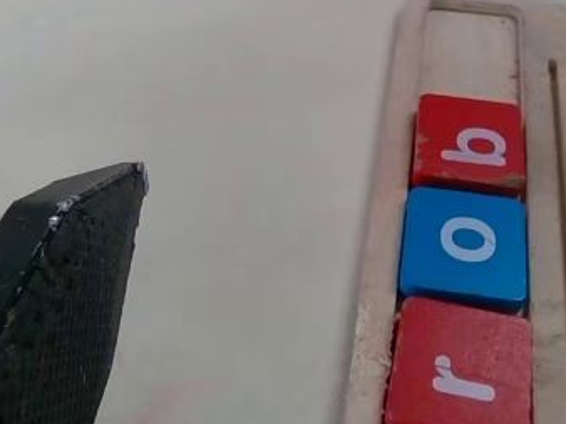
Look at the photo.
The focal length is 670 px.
Input: Can you tell how far the wooden tray is from the camera? Answer in m.
Output: 0.223
Input: Give the depth of the blue tile at pixel (466, 238) relative to the camera. Answer in m.
Output: 0.163
Input: Width of the blue tile at pixel (466, 238) please. Answer in m.
Output: 0.030
